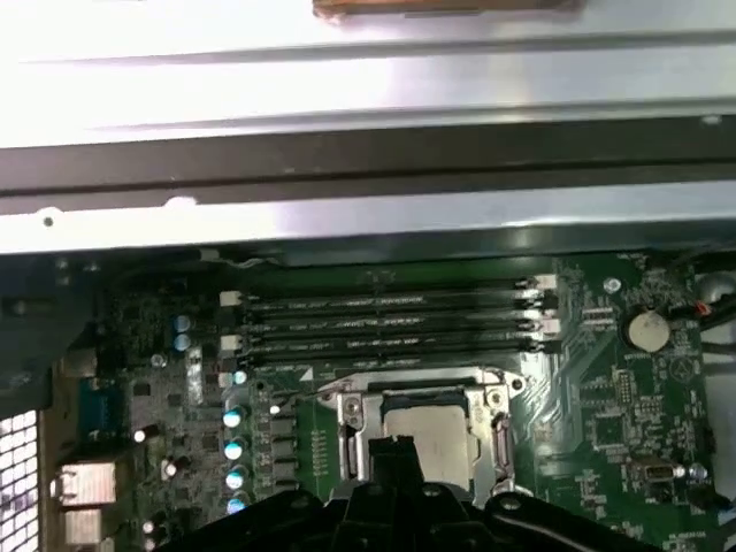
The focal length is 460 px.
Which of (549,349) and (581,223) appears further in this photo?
(549,349)

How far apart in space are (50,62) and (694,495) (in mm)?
411

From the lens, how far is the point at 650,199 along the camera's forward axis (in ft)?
0.259

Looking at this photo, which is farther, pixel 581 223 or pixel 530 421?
pixel 530 421

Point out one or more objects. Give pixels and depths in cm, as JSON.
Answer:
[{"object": "green motherboard", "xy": [621, 403], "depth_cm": 22.6}]

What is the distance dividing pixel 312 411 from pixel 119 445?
0.092 m

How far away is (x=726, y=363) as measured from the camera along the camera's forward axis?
24.2cm

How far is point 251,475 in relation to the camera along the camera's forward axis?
22.1cm

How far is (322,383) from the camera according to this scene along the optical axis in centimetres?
22.4

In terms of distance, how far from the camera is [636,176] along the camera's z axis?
3.12 inches

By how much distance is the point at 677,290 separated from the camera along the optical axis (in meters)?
0.229

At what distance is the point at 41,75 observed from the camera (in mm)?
254

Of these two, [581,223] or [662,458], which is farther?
[662,458]

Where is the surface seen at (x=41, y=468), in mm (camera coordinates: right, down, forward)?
(-133, 78, 186)

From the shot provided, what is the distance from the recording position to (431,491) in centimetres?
11.3

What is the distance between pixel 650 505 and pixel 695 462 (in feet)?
0.102

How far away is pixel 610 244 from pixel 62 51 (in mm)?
310

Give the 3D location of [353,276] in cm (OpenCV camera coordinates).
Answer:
(-0.6, -0.2, 22.7)
